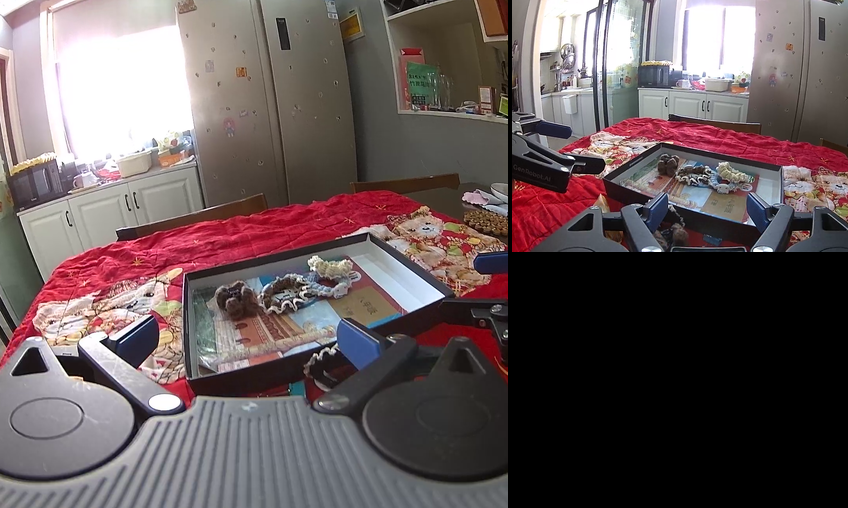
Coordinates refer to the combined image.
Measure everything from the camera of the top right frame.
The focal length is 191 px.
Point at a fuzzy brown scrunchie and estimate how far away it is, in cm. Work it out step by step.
Position in the image: (668, 163)
Edge pixels: (657, 162), (677, 167)
Apparent span = sqrt((677 - 657)^2 + (167 - 162)^2) = 21 px
True span ≈ 4.5 cm
Depth = focal length * true span / apparent span = 191 * 4.5 / 21 = 40.9 cm
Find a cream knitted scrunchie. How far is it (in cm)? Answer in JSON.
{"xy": [730, 172], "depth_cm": 37.0}
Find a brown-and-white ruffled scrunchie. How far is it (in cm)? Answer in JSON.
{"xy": [692, 176], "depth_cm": 41.0}
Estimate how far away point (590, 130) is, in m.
2.379
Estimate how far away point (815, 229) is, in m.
0.064
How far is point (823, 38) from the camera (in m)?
1.063
